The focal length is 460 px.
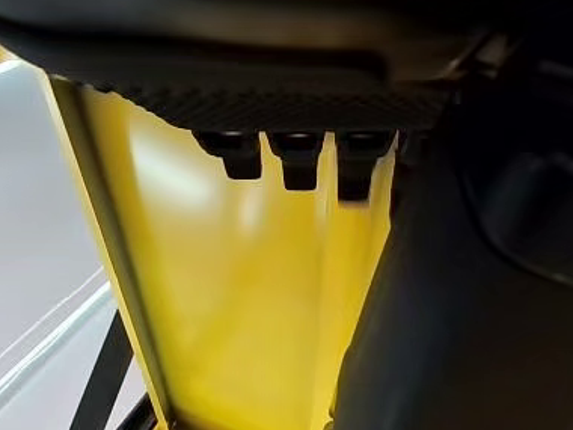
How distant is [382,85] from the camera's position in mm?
62

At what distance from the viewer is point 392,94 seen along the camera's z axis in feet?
0.217

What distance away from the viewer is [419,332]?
0.069 meters

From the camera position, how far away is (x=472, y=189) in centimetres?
5.8

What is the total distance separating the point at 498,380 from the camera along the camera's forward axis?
0.189 ft

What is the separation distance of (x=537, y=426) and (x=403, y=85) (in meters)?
0.049

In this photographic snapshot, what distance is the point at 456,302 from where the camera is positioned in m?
0.064

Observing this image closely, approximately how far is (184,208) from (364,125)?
0.378 ft

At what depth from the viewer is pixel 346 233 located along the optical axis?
148 mm

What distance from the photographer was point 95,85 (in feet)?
0.230

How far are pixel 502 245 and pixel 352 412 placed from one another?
0.149 ft

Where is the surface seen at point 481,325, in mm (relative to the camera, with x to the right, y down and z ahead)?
(28, 16, 63)

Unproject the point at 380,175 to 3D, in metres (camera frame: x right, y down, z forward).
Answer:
(0.028, -0.012, 0.132)

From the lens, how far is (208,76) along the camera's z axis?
67 millimetres

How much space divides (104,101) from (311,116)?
0.346ft

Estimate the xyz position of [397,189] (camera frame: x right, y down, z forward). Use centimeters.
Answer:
(2.9, -0.7, 11.7)
